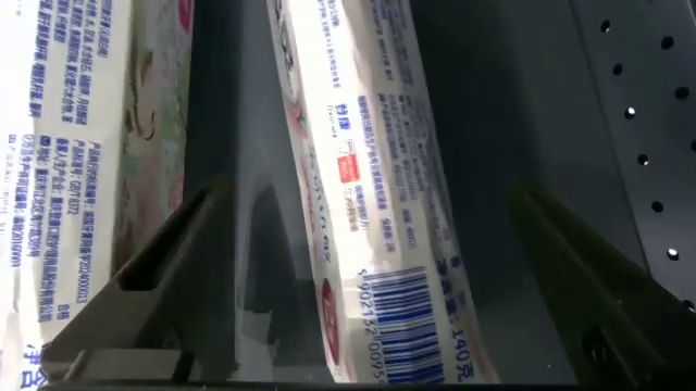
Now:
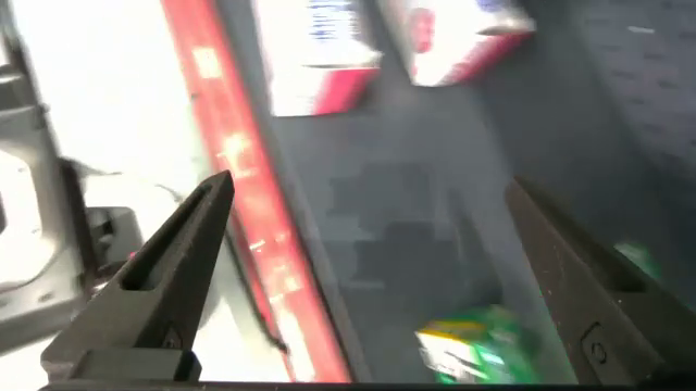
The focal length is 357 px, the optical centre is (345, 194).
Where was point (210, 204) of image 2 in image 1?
on the gripper
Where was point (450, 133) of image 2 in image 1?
out of view
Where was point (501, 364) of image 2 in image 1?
out of view
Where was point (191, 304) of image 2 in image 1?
on the gripper
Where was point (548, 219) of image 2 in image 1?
on the gripper
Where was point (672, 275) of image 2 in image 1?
out of view
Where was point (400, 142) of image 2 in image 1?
out of view
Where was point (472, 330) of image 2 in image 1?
out of view
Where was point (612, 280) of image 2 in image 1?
on the gripper
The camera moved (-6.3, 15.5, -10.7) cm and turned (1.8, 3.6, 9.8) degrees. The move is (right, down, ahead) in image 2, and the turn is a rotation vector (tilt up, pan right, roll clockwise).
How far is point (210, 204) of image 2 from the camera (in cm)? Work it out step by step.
In image 1: it moves with the camera, so can't triangulate
Estimated depth ≈ 10.1 cm
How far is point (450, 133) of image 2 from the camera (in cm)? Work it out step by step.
In image 1: out of view, so can't triangulate
Estimated depth ≈ 26.3 cm
